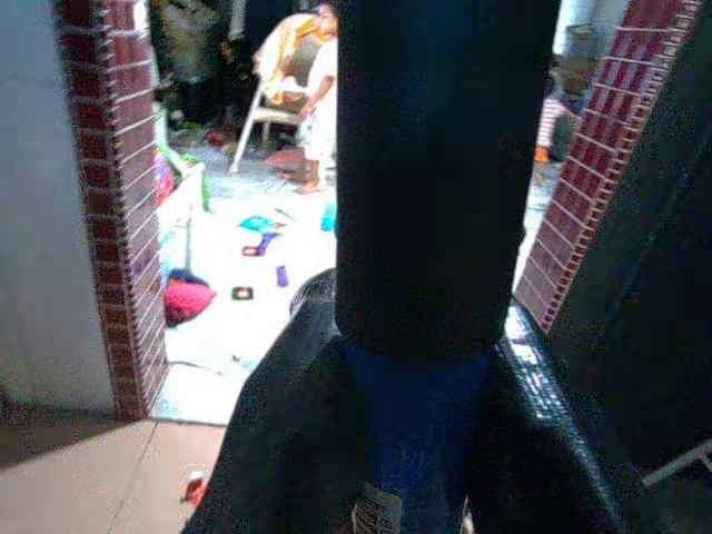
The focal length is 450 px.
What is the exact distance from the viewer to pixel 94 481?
87.5 cm

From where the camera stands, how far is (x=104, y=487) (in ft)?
2.842

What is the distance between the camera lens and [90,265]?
81.1cm

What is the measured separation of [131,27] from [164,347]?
69.5 cm

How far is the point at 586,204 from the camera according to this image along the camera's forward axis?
0.855m

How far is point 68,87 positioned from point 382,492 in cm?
79.1

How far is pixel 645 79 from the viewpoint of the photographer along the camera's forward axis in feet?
2.443

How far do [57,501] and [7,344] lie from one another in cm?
31.3

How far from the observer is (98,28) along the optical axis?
2.067ft

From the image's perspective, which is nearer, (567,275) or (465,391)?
(465,391)

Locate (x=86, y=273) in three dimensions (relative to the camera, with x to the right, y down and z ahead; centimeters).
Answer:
(-49.2, 2.1, 81.8)

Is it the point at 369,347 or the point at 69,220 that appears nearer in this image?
the point at 369,347

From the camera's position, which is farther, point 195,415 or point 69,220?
point 195,415

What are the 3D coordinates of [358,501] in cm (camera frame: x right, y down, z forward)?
(0.0, 3.7, 6.9)

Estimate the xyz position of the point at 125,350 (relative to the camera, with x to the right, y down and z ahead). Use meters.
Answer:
(-0.468, 0.181, 0.910)

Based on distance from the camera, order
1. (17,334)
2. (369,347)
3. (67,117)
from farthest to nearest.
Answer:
(17,334) → (67,117) → (369,347)

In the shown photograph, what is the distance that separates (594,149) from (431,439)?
0.937 m

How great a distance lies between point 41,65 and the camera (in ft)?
2.108

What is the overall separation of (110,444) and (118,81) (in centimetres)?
72.2

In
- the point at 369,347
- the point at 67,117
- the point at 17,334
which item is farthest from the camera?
the point at 17,334

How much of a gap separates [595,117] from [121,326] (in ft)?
3.293

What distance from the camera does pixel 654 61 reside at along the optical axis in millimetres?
728

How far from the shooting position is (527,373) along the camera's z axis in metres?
0.060
